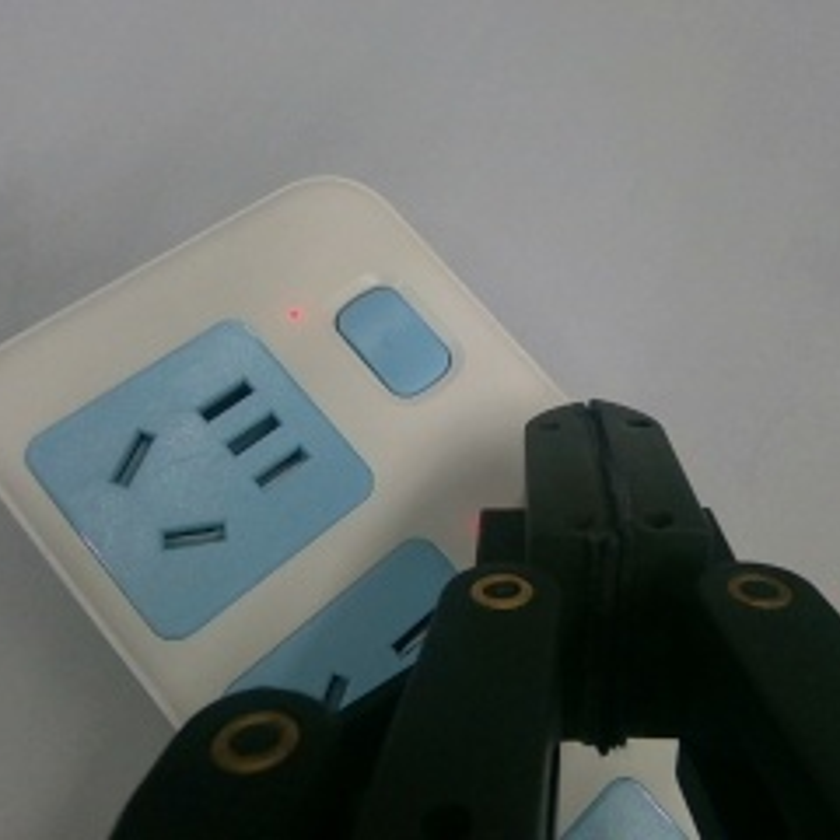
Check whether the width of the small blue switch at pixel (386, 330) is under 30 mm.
yes
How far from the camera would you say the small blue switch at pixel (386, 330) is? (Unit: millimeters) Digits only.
118
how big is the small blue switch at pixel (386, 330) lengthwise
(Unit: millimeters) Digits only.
18
